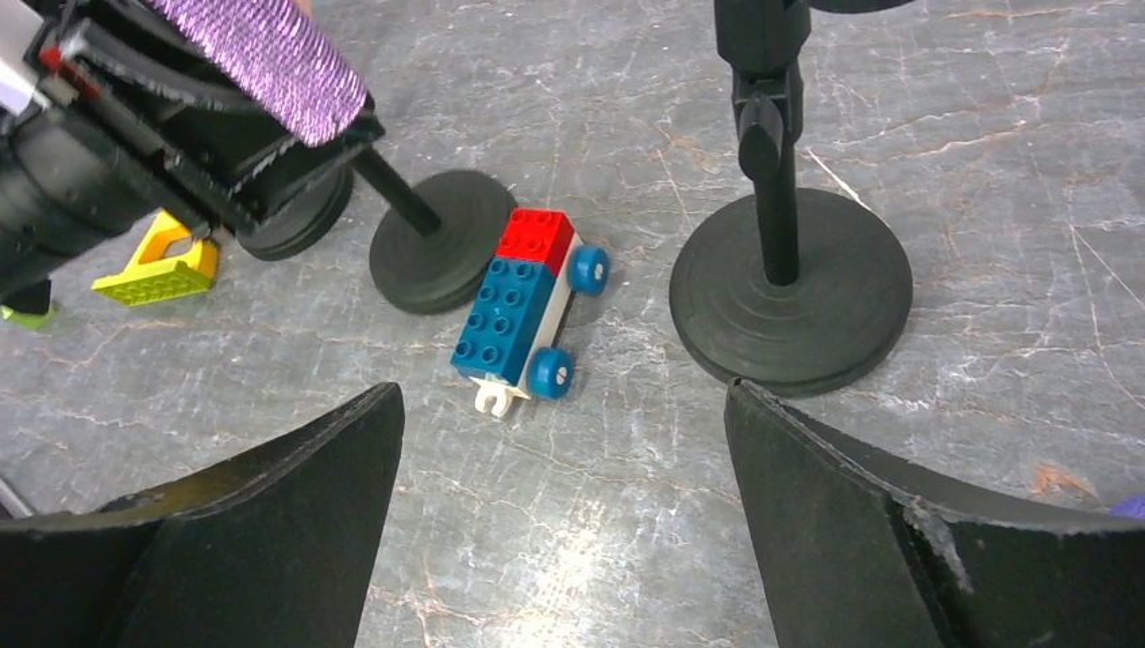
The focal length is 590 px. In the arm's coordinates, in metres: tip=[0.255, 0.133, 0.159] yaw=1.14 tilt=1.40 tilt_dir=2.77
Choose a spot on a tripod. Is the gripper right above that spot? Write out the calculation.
Tripod: pixel (793, 284)
Where the gripper would land: (674, 505)
Gap right in the picture ≈ 0.070 m
Gap up in the picture ≈ 0.095 m
Picture right, in the arm's axes = (cos(yaw), sin(yaw)) = (cos(1.14), sin(1.14)) = (0.418, 0.909)
Picture up, in the arm's axes = (-sin(yaw), cos(yaw)) = (-0.909, 0.418)
Move = gap right · picture right + gap up · picture up = 0.070 · (0.418, 0.909) + 0.095 · (-0.909, 0.418) = (-0.057, 0.103) m
Goal = tip + move = (0.255, 0.133) + (-0.057, 0.103) = (0.198, 0.236) m
Distance to move = √((-0.057)² + 0.103²) = 0.118 m
Lined up (within 0.02 m)? 0.118 ≥ 0.02, so no
